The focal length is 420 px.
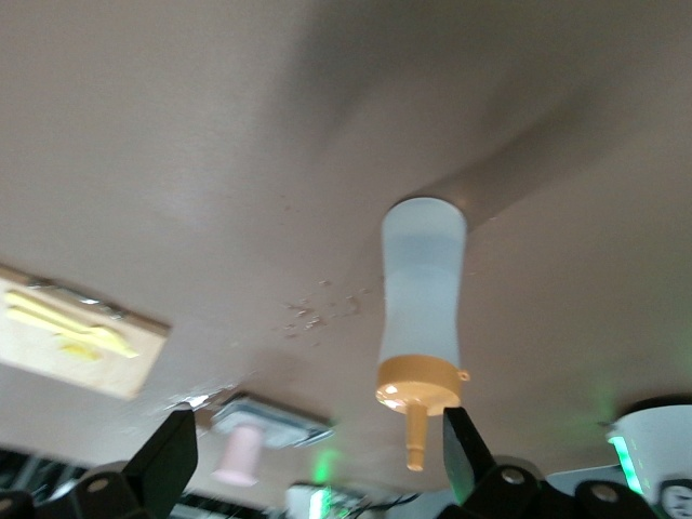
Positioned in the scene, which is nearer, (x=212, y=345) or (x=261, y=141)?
(x=261, y=141)

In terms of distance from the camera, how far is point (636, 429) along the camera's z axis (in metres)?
0.554

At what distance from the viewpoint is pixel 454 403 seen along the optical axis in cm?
26.4

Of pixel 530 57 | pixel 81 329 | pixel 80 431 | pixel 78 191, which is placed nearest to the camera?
pixel 530 57

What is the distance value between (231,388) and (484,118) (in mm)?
634

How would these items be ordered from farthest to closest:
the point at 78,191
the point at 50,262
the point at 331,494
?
the point at 331,494 → the point at 50,262 → the point at 78,191

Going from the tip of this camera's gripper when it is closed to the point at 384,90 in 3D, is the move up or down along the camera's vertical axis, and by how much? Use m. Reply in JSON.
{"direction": "up", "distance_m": 0.174}

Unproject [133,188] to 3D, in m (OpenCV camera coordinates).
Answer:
(-0.198, -0.067, 0.382)

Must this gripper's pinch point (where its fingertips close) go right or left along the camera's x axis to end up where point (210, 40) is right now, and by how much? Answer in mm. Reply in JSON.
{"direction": "left", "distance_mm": 78}

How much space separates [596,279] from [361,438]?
0.618m

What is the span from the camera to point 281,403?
0.763 m

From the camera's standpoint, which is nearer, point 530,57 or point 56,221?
point 530,57

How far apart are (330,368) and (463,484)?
51.0cm

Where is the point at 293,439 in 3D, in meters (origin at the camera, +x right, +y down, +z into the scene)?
(-0.104, 0.338, 0.790)

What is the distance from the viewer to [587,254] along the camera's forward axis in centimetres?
36.9

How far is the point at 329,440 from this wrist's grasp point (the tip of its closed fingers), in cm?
80.9

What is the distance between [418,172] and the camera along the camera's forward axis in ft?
1.074

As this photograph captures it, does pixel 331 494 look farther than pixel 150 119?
Yes

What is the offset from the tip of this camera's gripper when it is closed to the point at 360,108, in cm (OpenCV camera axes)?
(1.9, -16.6, 12.7)

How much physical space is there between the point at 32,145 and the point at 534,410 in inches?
27.82

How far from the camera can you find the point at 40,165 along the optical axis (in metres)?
0.376

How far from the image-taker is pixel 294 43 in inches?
10.32

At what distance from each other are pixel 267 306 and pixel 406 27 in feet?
1.163

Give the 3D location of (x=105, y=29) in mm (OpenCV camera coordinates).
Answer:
(-159, -152, 271)

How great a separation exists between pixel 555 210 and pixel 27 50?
408 millimetres

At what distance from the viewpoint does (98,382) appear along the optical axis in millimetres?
751

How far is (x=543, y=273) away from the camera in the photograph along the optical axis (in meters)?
0.396
